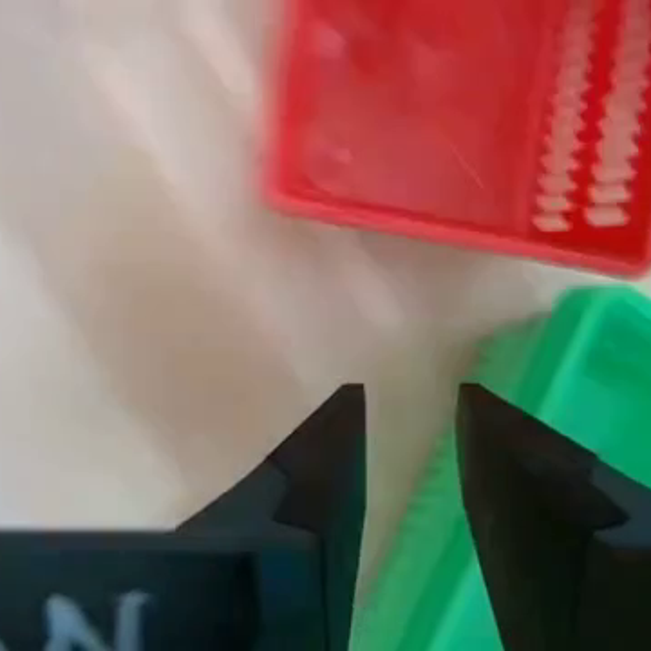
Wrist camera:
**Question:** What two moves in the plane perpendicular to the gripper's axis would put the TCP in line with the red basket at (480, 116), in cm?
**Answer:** Right 3.6 centimeters, up 5.2 centimeters.

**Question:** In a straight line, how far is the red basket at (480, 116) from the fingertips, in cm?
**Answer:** 13.9 centimeters.

